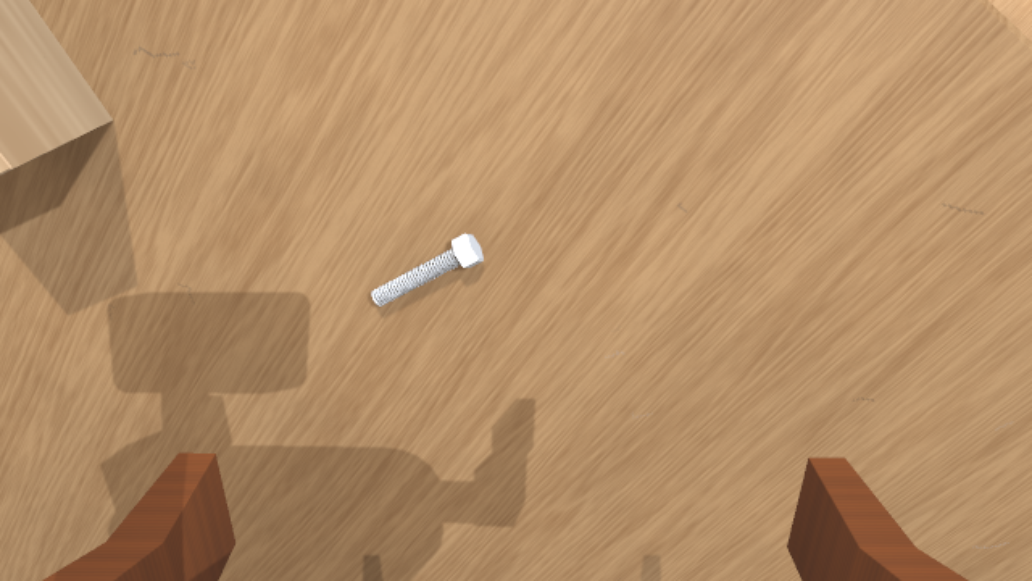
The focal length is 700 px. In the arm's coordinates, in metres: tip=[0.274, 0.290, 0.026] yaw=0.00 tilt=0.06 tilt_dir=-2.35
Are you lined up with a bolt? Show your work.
Bolt: at (431, 270)
Spot straight below the gripper: (528, 232)
Gap right in the image ≈ -0.030 m
Gap up in the image ≈ -0.011 m
Image right, in the arm's axes = (cos(yaw), sin(yaw)) = (cos(0.00), sin(0.00)) = (1.000, 0.000)
Image up, in the arm's axes = (-sin(yaw), cos(yaw)) = (0.000, 1.000)
Move = gap right · image right + gap up · image up = -0.030 · (1.000, 0.000) + (-0.011) · (0.000, 1.000) = (-0.030, -0.011) m
Goal = tip + move = (0.274, 0.290) + (-0.030, -0.011) = (0.244, 0.279) m
Length of the move = √((-0.030)² + (-0.011)²) = 0.032 m
Lined up (within 0.02 m)? 0.032 ≥ 0.02, so no
